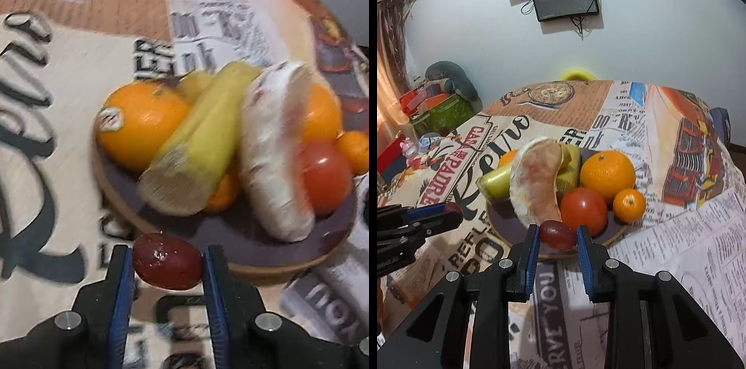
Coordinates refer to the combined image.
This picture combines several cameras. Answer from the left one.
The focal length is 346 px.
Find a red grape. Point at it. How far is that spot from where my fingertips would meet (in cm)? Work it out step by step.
Where the fingertips would meet: at (170, 257), depth ≈ 13.1 cm
Red grape: at (168, 259), depth ≈ 11.3 cm
Forward = object depth - fingertip depth = 11.3 - 13.1 = -1.8 cm
Right of the fingertips ≈ -0.1 cm
Down from the fingertips ≈ -0.4 cm
Distance = sqrt(forward^2 + right^2 + down^2) = sqrt((-1.8)^2 + (-0.1)^2 + (-0.4)^2) = 1.8 cm
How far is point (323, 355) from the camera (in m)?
0.066
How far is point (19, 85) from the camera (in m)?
0.248
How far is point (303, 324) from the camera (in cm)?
17.1
